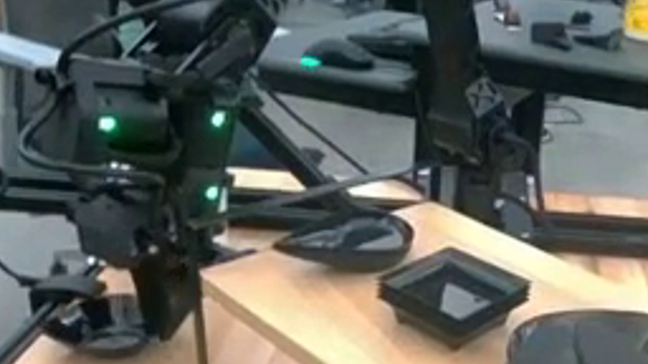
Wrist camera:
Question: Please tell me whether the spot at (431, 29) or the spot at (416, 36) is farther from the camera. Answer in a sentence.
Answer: I think the spot at (416, 36).

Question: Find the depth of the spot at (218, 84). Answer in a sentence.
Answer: That's 617 mm.

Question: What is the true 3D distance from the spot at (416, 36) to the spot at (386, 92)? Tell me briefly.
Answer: Roughly 134 mm.

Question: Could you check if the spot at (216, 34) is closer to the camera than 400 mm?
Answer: No

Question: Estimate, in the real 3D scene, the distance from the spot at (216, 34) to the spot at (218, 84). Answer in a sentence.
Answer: The distance is about 36 mm.

